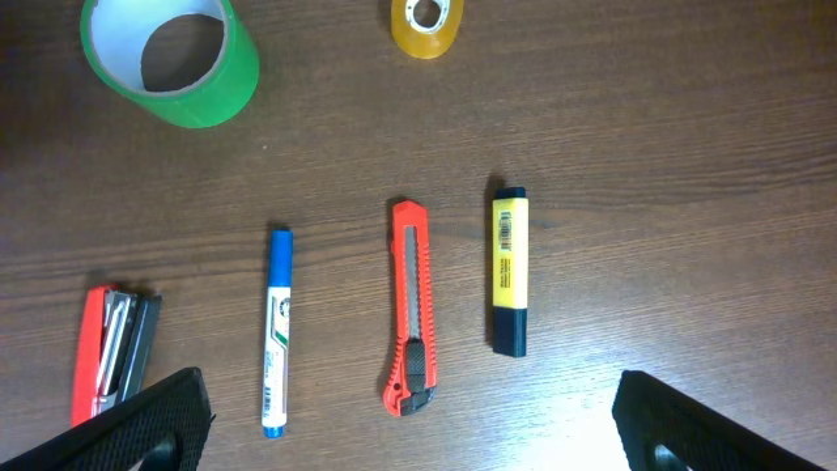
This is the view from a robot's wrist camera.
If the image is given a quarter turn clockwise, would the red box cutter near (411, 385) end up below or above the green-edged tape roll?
below
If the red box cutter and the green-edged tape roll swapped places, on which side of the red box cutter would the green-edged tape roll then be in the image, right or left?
right
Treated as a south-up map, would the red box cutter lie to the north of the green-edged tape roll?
yes
